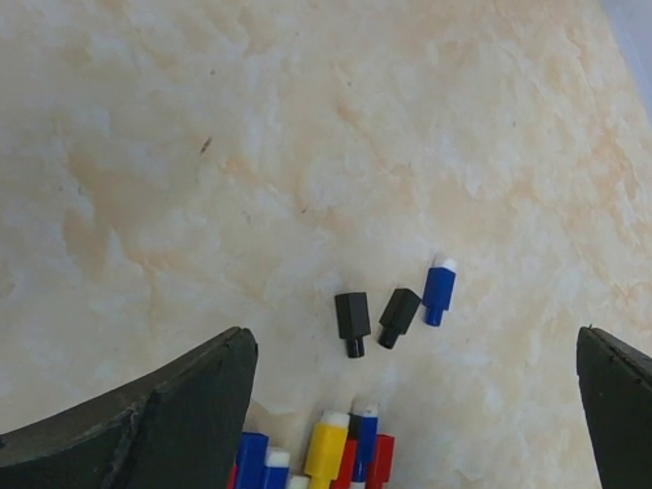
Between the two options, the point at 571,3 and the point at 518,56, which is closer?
the point at 518,56

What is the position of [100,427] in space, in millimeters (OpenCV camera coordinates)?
(-33, 27, 87)

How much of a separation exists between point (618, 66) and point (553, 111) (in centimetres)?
12.4

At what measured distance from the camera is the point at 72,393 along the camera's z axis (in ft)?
0.738

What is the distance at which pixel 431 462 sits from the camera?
1.045ft

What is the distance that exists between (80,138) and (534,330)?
301 millimetres

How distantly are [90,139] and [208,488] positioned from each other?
0.164m

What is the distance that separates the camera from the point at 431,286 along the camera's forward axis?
32.4 centimetres

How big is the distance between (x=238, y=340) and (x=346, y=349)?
0.520 ft

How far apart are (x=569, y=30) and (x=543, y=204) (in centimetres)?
15.6

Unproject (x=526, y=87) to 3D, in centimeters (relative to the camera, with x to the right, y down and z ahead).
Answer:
(14.8, -11.6, 40.1)

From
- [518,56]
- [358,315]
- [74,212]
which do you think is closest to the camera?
[74,212]

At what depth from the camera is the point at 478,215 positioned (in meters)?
0.360

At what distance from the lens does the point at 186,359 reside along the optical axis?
0.123m

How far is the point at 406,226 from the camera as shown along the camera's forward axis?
0.325m

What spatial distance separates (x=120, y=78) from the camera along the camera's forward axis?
9.70 inches

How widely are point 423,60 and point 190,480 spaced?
29.5 centimetres

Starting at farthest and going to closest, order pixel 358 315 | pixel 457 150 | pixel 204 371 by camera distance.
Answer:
pixel 457 150, pixel 358 315, pixel 204 371

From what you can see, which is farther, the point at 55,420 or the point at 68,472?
the point at 55,420

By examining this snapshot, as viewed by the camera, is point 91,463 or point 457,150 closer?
point 91,463

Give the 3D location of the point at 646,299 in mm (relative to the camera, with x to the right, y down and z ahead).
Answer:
(295, 50, 478)

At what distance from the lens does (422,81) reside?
0.341 metres

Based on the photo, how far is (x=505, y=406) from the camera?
0.359 metres
